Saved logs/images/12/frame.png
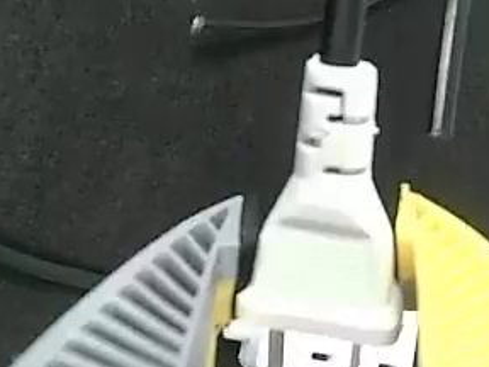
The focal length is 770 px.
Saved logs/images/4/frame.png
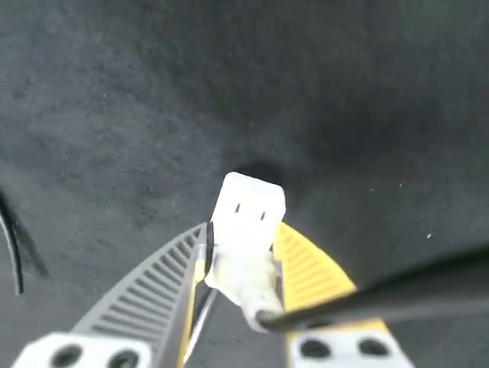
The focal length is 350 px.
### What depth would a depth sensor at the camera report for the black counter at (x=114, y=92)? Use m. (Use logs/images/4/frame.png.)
0.160 m

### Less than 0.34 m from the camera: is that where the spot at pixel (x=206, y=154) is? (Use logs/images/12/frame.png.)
yes

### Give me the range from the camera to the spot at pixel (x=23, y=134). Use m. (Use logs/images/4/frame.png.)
0.169 m

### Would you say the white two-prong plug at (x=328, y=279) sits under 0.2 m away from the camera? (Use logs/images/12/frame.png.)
yes

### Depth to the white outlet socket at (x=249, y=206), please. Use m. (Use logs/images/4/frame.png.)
0.136 m

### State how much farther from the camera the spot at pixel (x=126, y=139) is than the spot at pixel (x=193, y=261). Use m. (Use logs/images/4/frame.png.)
0.063 m

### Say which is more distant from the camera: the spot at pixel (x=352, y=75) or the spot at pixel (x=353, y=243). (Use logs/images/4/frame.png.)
the spot at pixel (x=353, y=243)

